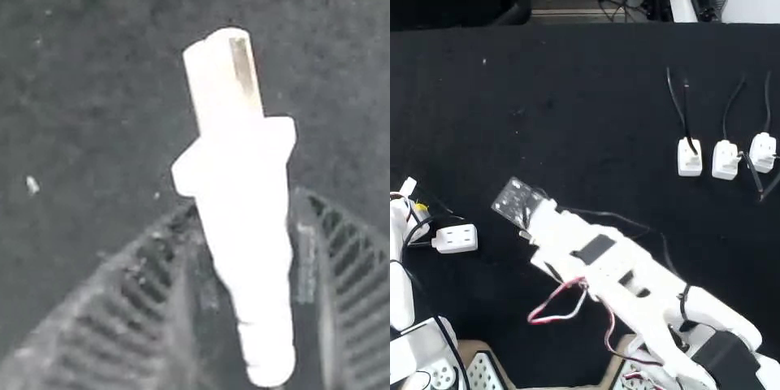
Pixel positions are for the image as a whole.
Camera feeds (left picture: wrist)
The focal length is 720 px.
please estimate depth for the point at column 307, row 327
13.7cm

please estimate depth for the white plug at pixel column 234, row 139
11.1cm

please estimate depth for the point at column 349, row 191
14.0cm

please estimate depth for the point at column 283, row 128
11.4cm

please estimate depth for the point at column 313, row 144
13.9cm

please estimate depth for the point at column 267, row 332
12.0cm

